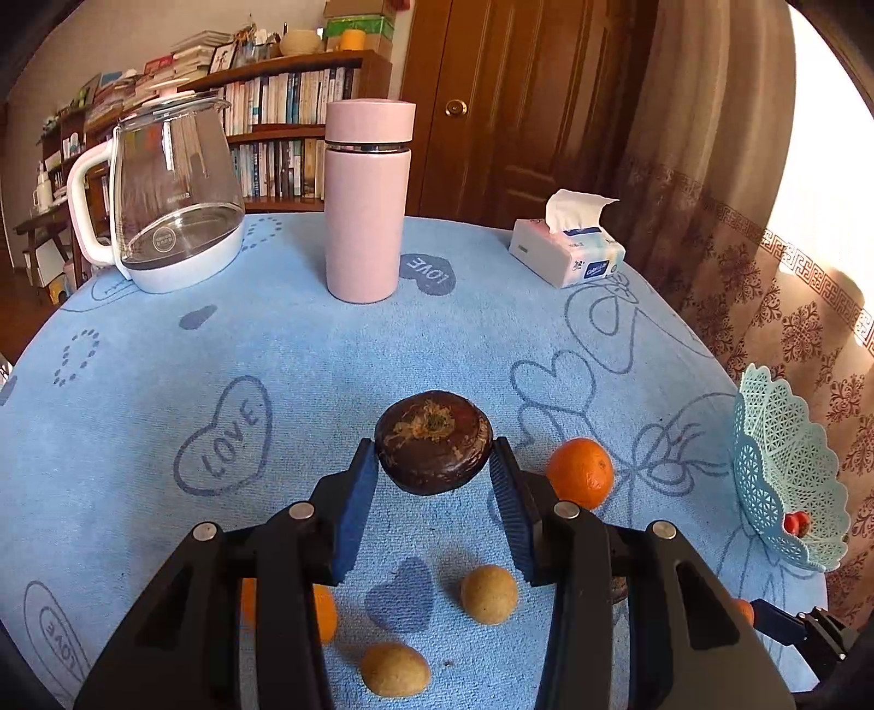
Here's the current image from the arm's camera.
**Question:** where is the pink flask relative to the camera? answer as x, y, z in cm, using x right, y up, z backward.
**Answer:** (-4.2, 14.5, -17.8)

